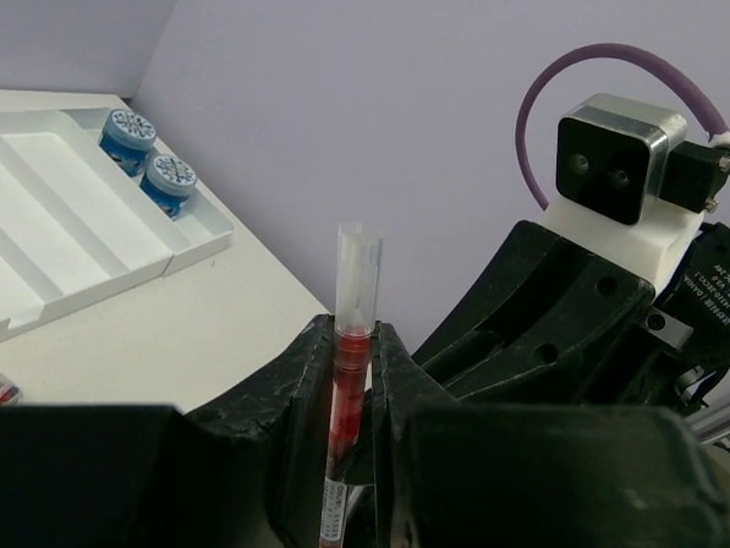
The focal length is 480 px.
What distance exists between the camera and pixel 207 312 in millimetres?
615

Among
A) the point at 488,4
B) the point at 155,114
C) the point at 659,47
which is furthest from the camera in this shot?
the point at 155,114

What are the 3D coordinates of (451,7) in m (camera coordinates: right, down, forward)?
(0.114, -0.348, 0.625)

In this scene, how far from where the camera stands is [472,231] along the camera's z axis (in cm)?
70.3

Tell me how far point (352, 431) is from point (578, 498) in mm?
127

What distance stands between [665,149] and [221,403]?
0.578 feet

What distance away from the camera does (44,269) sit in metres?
0.51

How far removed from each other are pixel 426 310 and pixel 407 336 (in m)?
0.06

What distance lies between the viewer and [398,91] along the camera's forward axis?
0.68m

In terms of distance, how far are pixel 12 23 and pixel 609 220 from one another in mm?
743

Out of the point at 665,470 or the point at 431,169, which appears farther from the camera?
the point at 431,169

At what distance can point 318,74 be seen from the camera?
2.360ft

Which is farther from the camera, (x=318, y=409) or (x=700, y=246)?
(x=700, y=246)

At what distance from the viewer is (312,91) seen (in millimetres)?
731

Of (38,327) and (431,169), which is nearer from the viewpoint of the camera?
(38,327)

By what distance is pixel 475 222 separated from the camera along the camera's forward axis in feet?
2.29

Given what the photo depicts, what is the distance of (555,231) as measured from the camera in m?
0.21

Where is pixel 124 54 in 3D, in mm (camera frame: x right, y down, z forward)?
(-386, -352, 771)

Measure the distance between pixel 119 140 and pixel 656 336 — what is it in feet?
2.21

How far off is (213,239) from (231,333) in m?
0.14

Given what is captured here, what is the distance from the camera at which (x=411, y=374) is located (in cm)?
9.8

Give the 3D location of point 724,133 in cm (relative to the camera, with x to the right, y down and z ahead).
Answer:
(13.8, -5.4, 18.0)

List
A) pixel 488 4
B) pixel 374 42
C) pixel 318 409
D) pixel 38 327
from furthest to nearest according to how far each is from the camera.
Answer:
pixel 374 42 → pixel 488 4 → pixel 38 327 → pixel 318 409
